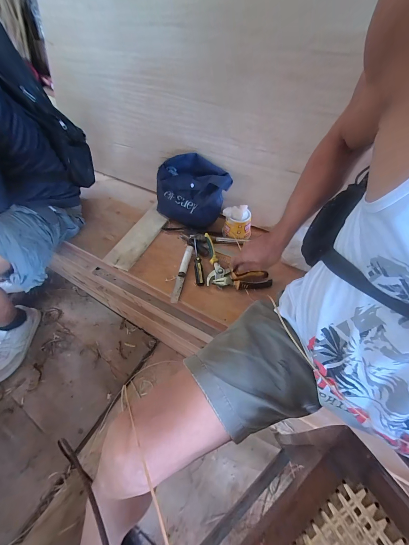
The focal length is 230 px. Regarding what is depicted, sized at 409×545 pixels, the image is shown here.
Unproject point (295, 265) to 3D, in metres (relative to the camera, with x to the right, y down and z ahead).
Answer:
(0.251, -0.023, 0.644)

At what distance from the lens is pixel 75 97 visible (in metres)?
0.776

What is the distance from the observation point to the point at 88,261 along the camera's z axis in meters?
0.773

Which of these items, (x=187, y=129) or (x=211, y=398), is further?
(x=187, y=129)

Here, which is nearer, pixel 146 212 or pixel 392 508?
pixel 392 508

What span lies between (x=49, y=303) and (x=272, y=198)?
3.113ft

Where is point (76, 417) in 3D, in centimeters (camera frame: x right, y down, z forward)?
(-38.9, 43.8, 70.6)

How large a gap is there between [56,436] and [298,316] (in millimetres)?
766

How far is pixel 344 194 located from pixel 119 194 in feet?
2.613

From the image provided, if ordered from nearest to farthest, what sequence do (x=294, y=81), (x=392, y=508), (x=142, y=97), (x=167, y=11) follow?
(x=392, y=508) < (x=294, y=81) < (x=167, y=11) < (x=142, y=97)

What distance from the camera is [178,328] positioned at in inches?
27.12

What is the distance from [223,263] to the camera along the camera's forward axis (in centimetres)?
67.9

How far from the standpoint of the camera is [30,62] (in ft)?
3.284

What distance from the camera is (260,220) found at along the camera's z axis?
745mm

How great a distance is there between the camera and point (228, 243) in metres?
0.733

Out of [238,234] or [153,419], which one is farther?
[238,234]

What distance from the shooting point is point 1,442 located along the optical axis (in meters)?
0.660

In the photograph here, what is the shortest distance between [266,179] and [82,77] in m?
0.769

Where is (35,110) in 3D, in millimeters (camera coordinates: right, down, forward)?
(-422, -406, 547)

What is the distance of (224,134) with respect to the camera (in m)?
0.665

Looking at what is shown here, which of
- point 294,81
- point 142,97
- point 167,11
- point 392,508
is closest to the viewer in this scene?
point 392,508

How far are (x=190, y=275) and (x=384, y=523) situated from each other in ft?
1.737

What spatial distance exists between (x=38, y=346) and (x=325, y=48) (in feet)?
3.852
